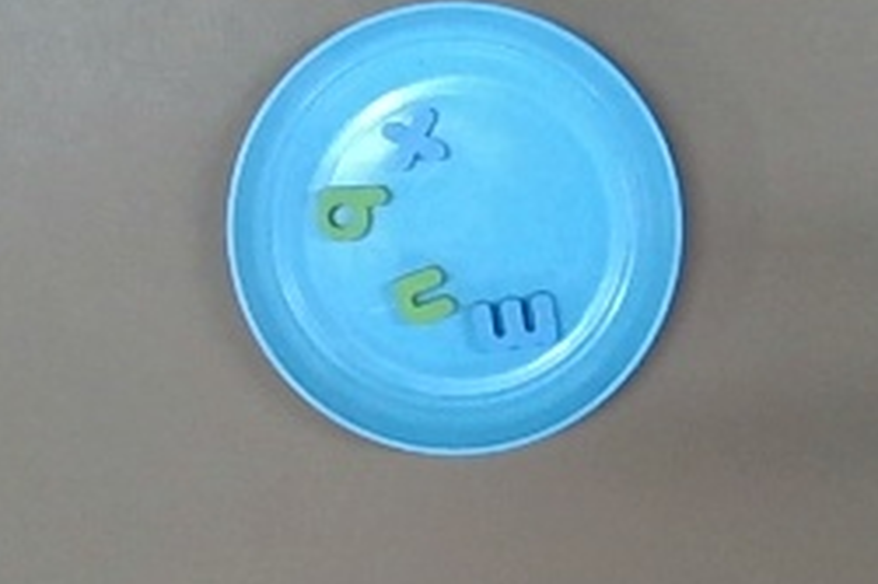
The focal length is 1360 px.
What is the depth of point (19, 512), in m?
0.641
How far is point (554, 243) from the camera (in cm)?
61.5
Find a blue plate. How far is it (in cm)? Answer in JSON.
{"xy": [452, 187], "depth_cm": 61.2}
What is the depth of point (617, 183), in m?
0.605
